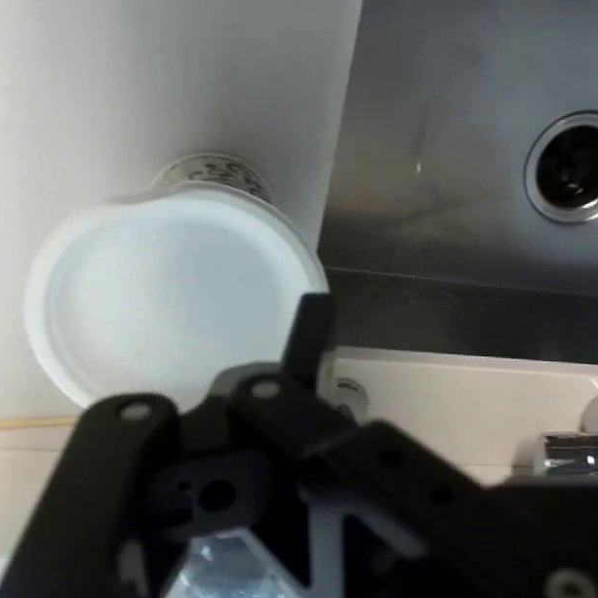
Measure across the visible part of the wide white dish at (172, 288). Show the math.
True size ~ 15.2 cm
Opposite edges: (25, 333), (321, 270)
Size in pixels = sqrt((321 - 25)**2 + (333 - 270)**2) = 303 px
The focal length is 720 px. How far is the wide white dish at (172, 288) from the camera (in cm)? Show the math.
Distance = focal length * true size / size in pixels = 720 * 15.2 / 303 = 36.1 cm
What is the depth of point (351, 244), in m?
0.72
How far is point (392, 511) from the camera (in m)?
0.08
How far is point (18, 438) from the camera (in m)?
0.53
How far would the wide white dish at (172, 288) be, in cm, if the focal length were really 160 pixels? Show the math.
Distance = focal length * true size / size in pixels = 160 * 15.2 / 303 = 8.0 cm
